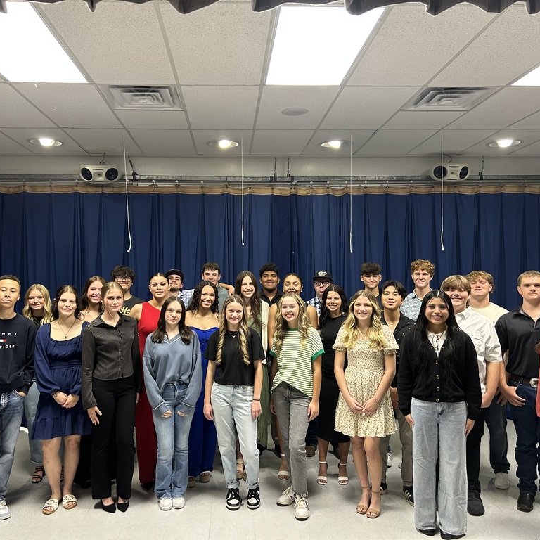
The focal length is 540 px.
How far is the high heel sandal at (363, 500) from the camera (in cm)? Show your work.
Edges: (368, 486), (360, 514)
Actual size across the view: about 21.7 cm
Size in pixels = sqrt((368 - 360)^2 + (514 - 486)^2) = 29 px
Distance from the camera = focal length * actual size / size in pixels = 540 * 21.7 / 29 = 404.1 cm
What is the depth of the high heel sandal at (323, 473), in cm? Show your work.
Edges: (322, 461), (321, 485)
Actual size across the view: about 19.9 cm
Size in pixels = sqrt((322 - 321)^2 + (485 - 461)^2) = 24 px
Distance from the camera = focal length * actual size / size in pixels = 540 * 19.9 / 24 = 447.8 cm
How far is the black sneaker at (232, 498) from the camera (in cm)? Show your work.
Edges: (233, 487), (233, 510)
Actual size across the view: about 17.3 cm
Size in pixels = 510 - 487 = 23 px
Distance from the camera = focal length * actual size / size in pixels = 540 * 17.3 / 23 = 406.2 cm
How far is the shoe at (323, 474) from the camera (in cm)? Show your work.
Edges: (322, 461), (321, 485)
Actual size across the view: about 19.9 cm
Size in pixels = sqrt((322 - 321)^2 + (485 - 461)^2) = 24 px
Distance from the camera = focal length * actual size / size in pixels = 540 * 19.9 / 24 = 447.8 cm
